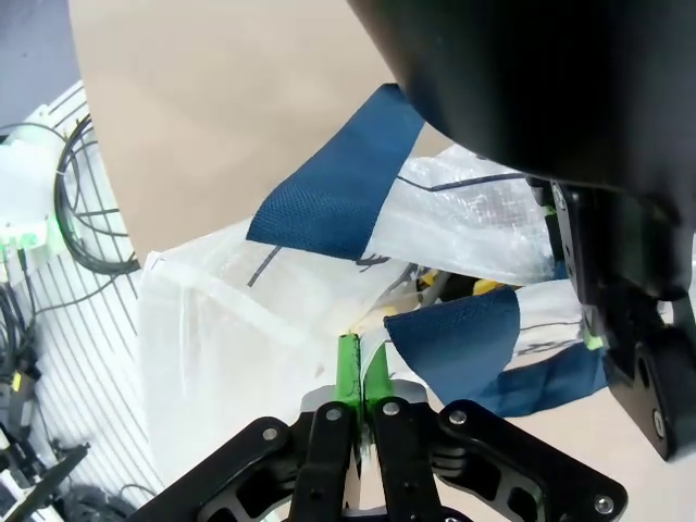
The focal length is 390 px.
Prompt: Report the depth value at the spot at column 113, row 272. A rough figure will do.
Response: 20 inches

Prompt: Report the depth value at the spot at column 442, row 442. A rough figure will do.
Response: 4 inches

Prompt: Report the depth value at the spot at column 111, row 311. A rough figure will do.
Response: 20 inches

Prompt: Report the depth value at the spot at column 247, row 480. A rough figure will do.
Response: 3 inches

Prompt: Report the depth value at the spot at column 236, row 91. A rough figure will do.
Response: 13 inches

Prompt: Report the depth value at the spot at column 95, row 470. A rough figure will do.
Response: 22 inches

